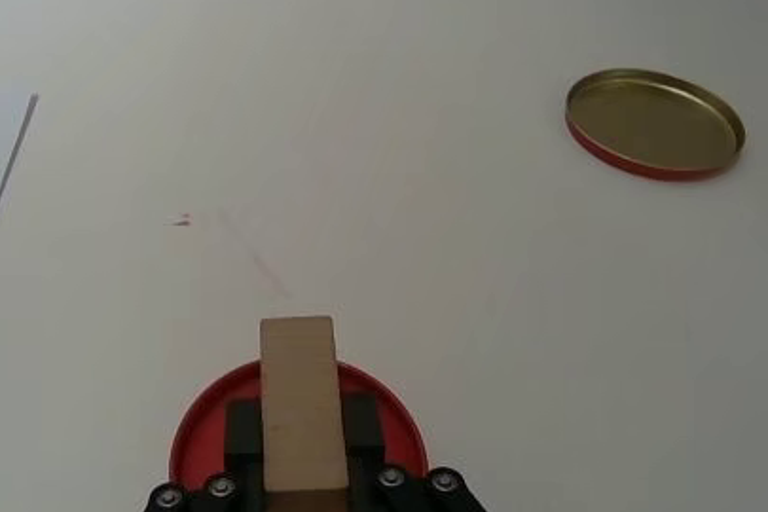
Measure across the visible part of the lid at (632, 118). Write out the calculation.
Real size ≈ 6.5 cm
Edges: (567, 96), (737, 153)
Size in the image = √((737 - 567)² + (153 - 96)²) = 179 px
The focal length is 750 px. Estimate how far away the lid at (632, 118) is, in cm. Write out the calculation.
Depth = focal length × real size / size in the image = 750 × 6.5 / 179 = 27.2 cm
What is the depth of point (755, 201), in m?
0.26
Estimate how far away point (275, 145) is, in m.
0.28
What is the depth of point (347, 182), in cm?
26.8
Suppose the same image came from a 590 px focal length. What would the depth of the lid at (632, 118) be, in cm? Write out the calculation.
Depth = focal length × real size / size in the image = 590 × 6.5 / 179 = 21.4 cm
